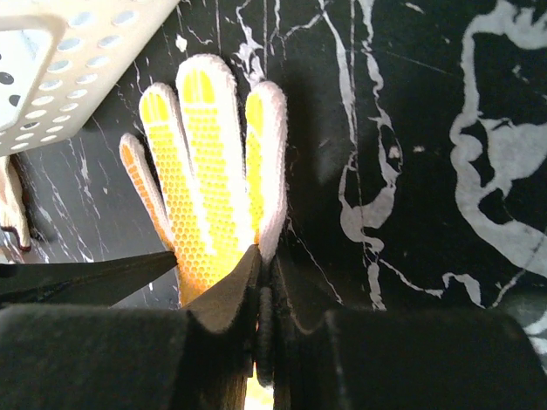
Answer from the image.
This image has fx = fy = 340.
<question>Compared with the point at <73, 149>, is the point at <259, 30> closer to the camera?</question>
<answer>Yes.</answer>
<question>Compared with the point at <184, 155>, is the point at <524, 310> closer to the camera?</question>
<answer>Yes.</answer>
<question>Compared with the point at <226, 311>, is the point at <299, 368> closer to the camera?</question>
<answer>Yes.</answer>
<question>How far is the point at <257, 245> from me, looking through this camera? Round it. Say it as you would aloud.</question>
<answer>Fourteen centimetres.</answer>
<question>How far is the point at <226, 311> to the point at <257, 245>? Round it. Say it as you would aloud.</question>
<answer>Six centimetres.</answer>
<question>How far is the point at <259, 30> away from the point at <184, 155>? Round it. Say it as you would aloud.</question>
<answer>Seven centimetres.</answer>
